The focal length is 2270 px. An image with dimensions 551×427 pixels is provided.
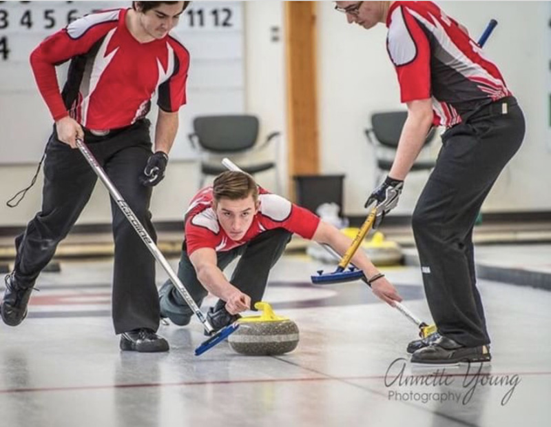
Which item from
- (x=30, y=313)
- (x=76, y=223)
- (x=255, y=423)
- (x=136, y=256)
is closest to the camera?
(x=255, y=423)

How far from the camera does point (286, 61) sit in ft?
68.0

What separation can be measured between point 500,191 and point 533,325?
1248 centimetres

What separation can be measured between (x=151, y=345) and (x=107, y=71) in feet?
3.11

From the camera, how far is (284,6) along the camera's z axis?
20.6 meters

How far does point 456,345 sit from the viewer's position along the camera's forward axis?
6.96m

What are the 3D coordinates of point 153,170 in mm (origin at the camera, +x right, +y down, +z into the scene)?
(-422, -147, 7826)

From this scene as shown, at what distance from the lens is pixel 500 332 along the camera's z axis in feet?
28.1

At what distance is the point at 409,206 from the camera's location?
68.7ft

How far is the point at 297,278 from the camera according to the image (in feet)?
45.4

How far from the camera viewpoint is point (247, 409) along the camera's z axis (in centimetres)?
560

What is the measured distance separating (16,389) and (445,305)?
140 centimetres

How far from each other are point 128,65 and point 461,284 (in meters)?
1.53

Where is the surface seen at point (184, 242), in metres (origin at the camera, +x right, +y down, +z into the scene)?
(-0.34, 0.11, 8.54)

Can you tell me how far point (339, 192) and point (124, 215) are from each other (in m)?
12.4

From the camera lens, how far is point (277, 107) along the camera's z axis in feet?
68.0

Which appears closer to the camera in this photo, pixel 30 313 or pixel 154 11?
pixel 154 11

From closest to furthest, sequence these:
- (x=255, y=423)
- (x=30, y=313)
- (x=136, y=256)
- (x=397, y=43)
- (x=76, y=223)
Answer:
(x=255, y=423) < (x=397, y=43) < (x=136, y=256) < (x=30, y=313) < (x=76, y=223)

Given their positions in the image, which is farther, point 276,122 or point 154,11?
point 276,122

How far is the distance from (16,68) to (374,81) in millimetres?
3498

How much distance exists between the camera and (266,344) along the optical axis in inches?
293

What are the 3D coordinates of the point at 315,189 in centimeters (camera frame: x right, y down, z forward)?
(36, -21, 2008)

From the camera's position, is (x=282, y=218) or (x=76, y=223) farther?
(x=76, y=223)
